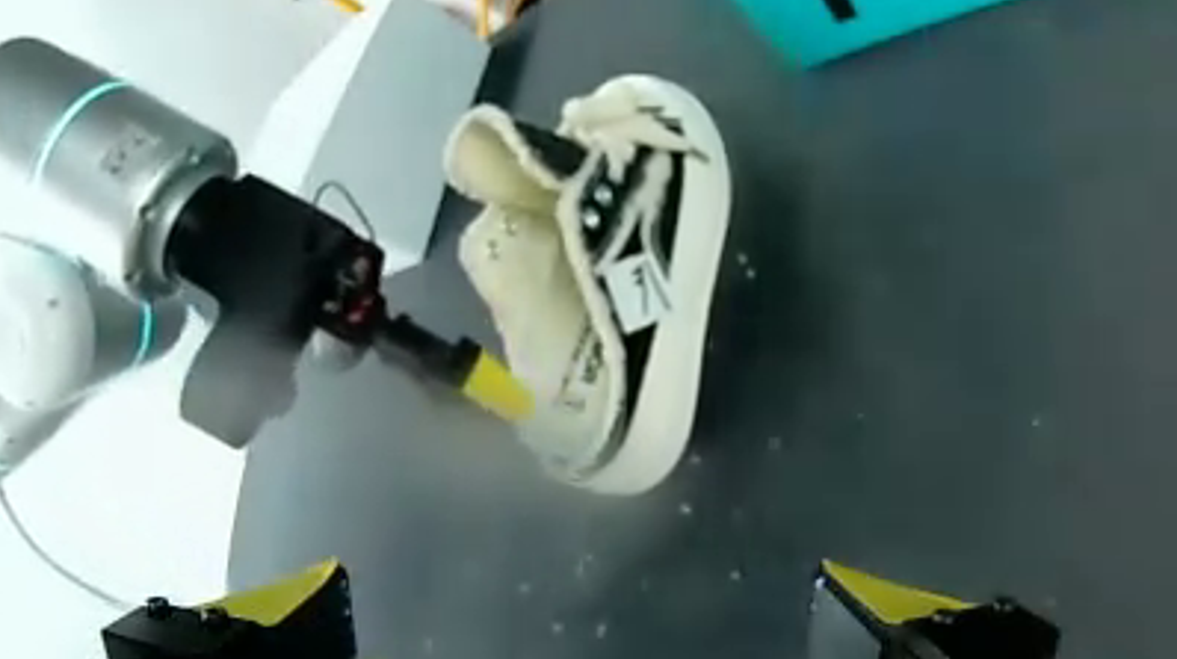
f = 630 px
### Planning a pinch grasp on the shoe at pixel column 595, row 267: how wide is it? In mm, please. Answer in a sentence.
I'd put it at 125 millimeters.

